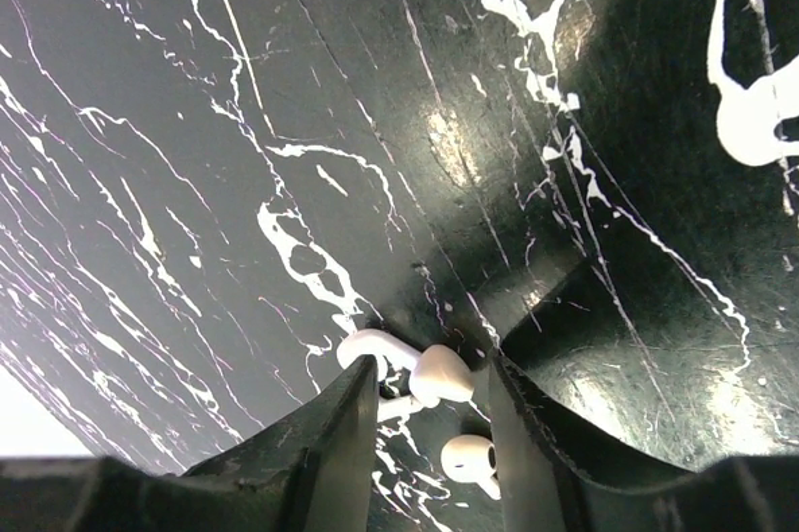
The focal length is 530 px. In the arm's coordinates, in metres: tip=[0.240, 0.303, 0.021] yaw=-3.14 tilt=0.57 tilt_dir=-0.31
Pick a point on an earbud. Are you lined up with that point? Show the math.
Earbud: pixel (468, 462)
Spot straight below the gripper: (430, 369)
Offset right in the image ~ 0.013 m
Offset up in the image ~ -0.039 m
Image right, in the arm's axes = (cos(yaw), sin(yaw)) = (cos(-3.14), sin(-3.14)) = (-1.000, -0.002)
Image up, in the arm's axes = (-sin(yaw), cos(yaw)) = (0.002, -1.000)
Move = offset right * image right + offset up * image up = 0.013 * (-1.000, -0.002) + (-0.039) * (0.002, -1.000) = (-0.013, 0.039) m
Goal = tip + move = (0.240, 0.303) + (-0.013, 0.039) = (0.227, 0.342) m
Length of the move = sqrt((-0.013)**2 + 0.039**2) = 0.041 m
Lined up (within 0.02 m)? 0.041 >= 0.02, so no
